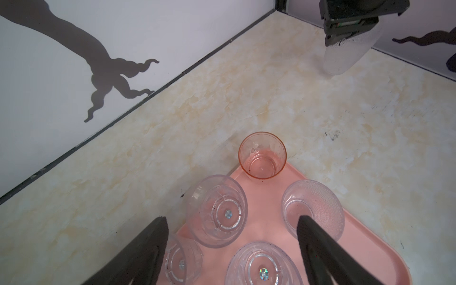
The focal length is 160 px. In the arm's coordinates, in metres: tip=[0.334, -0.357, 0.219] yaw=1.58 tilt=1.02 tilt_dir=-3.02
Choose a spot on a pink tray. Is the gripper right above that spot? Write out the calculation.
Pink tray: pixel (376, 255)
Where the gripper would land: (251, 234)
Gap right in the picture: about 0.174 m
Gap up in the picture: about -0.027 m
Picture right, in the arm's axes = (cos(yaw), sin(yaw)) = (cos(1.58), sin(1.58)) = (-0.009, 1.000)
Picture up, in the arm's axes = (-sin(yaw), cos(yaw)) = (-1.000, -0.009)
Move = gap right * picture right + gap up * picture up = 0.174 * (-0.009, 1.000) + (-0.027) * (-1.000, -0.009) = (0.025, 0.174) m
Target = tip + move = (0.334, -0.357) + (0.025, 0.174) = (0.359, -0.183) m
Length of the move = sqrt(0.025^2 + 0.174^2) = 0.176 m
Lined up (within 0.02 m)? 0.176 >= 0.02, so no
